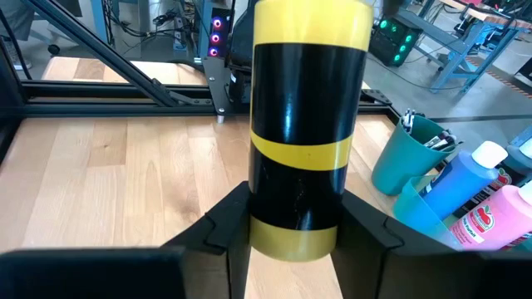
**Find: distance between gripper tips and the yellow-and-black striped bottle at [311, 36].**
6.3 centimetres

**How far forward, along the gripper's axis, is the white cap at [490, 154] from the tips of the jaws?**
20.3 centimetres

**Sideways adjustment for the white cap at [490, 154]?**
26.1 centimetres right

